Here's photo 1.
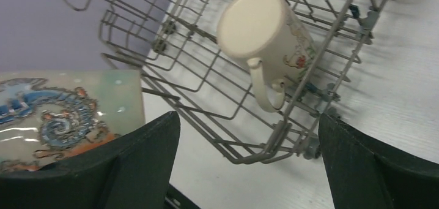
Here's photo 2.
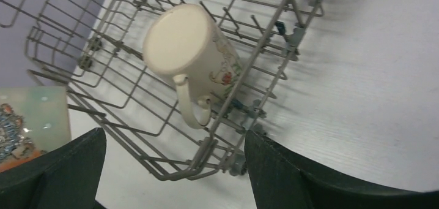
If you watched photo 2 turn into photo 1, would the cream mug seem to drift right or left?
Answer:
right
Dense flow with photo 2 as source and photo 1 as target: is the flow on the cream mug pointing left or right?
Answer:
right
